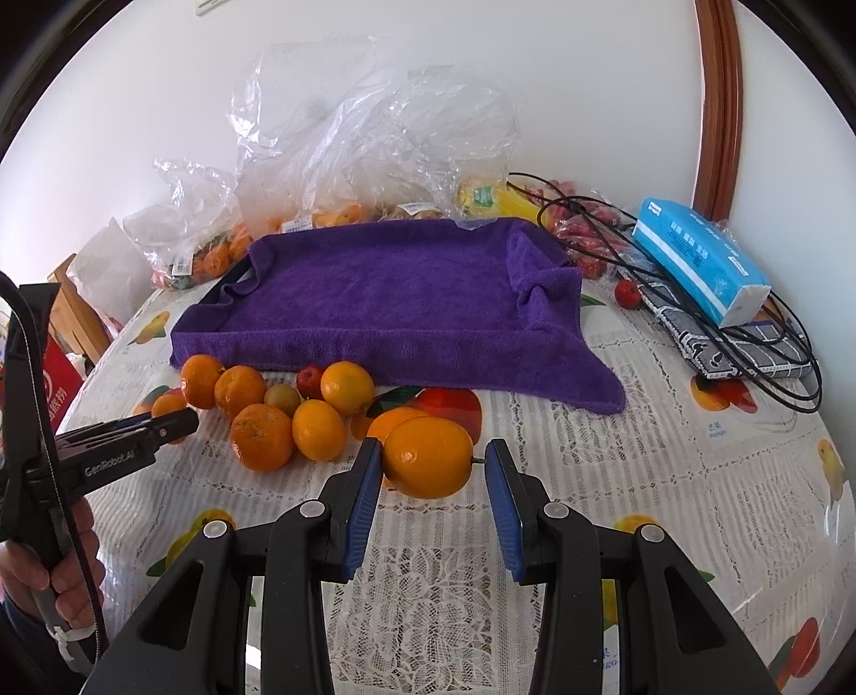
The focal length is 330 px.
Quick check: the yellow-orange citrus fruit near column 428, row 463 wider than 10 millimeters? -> yes
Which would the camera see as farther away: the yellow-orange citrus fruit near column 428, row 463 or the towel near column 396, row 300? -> towel
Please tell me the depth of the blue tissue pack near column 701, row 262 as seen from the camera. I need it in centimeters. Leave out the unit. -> 22.4
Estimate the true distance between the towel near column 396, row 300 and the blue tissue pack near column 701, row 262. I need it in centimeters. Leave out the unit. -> 29.8
